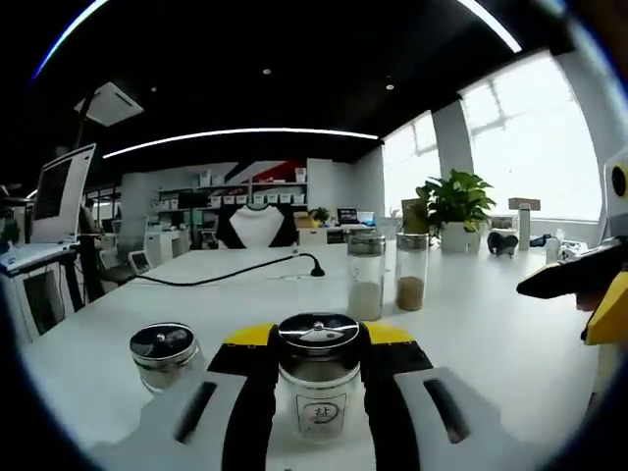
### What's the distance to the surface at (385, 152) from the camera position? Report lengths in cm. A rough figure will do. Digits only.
405

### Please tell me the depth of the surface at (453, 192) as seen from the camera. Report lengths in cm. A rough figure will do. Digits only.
72

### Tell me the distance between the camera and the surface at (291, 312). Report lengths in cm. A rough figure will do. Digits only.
31

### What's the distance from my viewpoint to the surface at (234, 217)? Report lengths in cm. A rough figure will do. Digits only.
112

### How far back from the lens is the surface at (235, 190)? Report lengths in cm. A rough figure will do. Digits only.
477

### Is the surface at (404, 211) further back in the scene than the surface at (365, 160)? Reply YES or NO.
NO.

